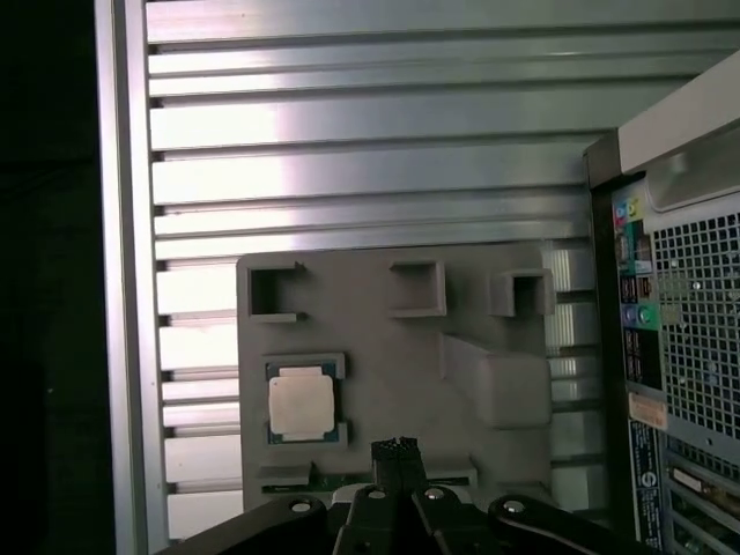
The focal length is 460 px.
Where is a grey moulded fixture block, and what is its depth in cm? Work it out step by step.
Location: (523, 301)
Edge pixels: (488, 292), (554, 292)
Apparent size = 554 − 488 = 66 px
Physical size ≈ 4.3 cm
Depth = focal length × physical size ÷ apparent size = 460 × 4.3 ÷ 66 = 30.0 cm
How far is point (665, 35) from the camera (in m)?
0.343
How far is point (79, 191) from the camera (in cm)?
115.7
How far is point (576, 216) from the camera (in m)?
0.338
